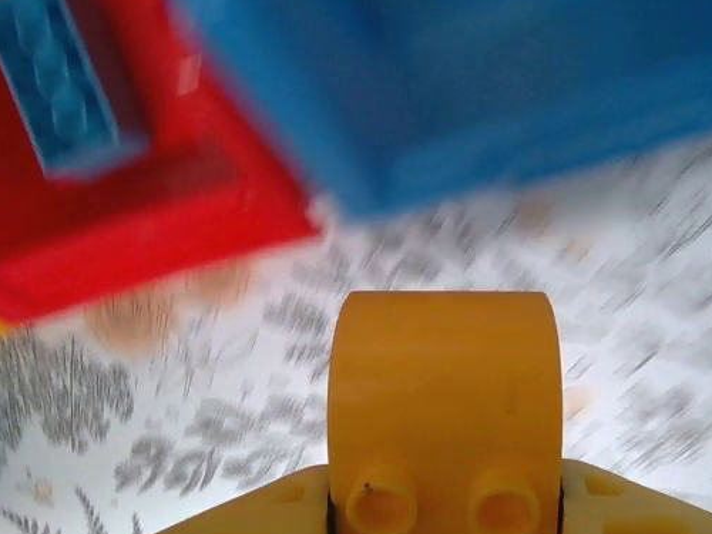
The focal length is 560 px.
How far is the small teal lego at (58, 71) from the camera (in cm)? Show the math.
True size ≈ 3.6 cm
Endpoints: (11, 91), (114, 49)
Size in the image = √((114 - 11)² + (91 - 49)²) = 111 px
Depth = focal length × true size / size in the image = 560 × 3.6 / 111 = 18.2 cm
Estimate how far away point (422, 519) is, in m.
0.076
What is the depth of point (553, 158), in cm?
14.2
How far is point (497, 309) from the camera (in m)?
0.083
